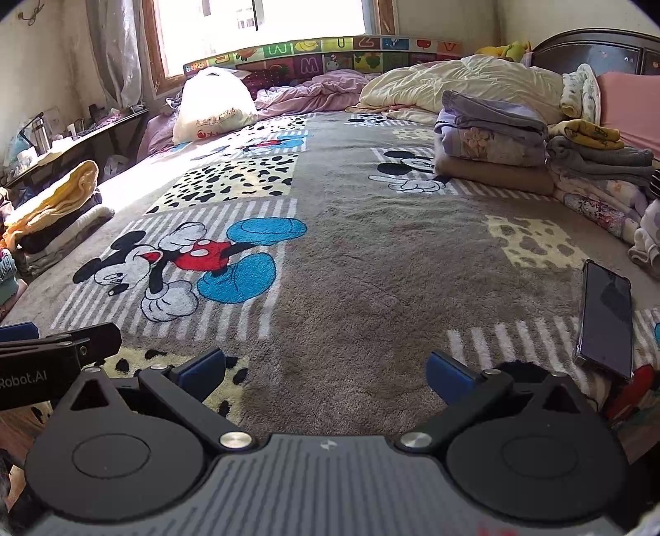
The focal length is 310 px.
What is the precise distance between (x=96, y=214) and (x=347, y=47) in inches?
63.72

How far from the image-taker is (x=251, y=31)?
140.4 cm

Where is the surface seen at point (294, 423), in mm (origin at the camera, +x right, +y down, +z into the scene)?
(-23, 106, 207)

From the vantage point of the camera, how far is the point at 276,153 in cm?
72.8

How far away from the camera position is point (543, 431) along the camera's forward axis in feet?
0.159

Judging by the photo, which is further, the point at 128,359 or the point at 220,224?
the point at 220,224

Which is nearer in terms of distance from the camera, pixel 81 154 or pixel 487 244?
pixel 487 244

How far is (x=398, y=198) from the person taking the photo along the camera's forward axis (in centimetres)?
46.8

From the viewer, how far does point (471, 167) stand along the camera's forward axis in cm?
49.2

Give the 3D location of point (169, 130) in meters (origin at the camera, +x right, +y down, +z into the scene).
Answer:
(-0.758, -0.716, 1.220)

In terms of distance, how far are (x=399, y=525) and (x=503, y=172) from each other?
0.584 meters

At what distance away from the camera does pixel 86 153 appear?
1625 millimetres

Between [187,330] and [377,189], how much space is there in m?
0.373

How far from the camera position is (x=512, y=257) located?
12.62 inches

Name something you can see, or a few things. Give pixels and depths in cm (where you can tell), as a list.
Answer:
- cartoon-mouse blanket (371, 268): 33.2 cm
- phone (606, 318)

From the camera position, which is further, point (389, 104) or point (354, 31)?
point (354, 31)

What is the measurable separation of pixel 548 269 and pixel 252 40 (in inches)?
78.26

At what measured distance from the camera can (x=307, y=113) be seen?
4.043 feet
